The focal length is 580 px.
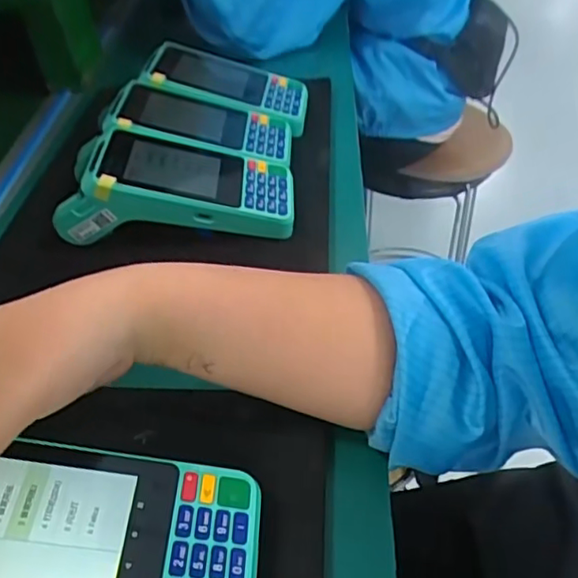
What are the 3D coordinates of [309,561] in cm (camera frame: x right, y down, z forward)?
(1.0, 12.8, 27.4)

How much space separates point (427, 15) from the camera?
1009 millimetres

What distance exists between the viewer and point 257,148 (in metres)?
0.49

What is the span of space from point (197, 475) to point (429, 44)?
0.94m

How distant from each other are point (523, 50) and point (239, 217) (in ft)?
3.07

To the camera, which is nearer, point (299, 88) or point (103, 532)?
point (103, 532)

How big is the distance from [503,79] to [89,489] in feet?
3.42

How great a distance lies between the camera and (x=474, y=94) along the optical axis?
1.04m

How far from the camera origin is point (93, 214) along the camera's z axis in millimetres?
414

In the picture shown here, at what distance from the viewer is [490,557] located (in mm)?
415

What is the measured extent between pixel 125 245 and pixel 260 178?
115 millimetres

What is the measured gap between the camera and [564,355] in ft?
0.92

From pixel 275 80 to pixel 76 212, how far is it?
0.27 m

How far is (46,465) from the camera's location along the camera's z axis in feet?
0.85

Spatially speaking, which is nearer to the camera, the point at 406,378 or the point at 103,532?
the point at 103,532

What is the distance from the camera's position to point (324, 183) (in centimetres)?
52.4

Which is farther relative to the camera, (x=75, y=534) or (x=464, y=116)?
(x=464, y=116)

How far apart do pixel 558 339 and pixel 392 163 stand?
0.85 metres

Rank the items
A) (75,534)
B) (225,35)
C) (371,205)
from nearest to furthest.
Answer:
(75,534), (225,35), (371,205)

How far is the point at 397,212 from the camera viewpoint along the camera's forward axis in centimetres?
149.0

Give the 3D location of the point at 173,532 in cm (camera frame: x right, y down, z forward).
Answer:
(-5.0, 10.6, 25.3)

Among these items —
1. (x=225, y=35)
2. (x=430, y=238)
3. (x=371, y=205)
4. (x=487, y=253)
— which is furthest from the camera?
(x=430, y=238)

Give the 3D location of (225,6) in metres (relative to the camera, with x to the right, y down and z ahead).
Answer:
(-0.073, -0.323, 0.663)
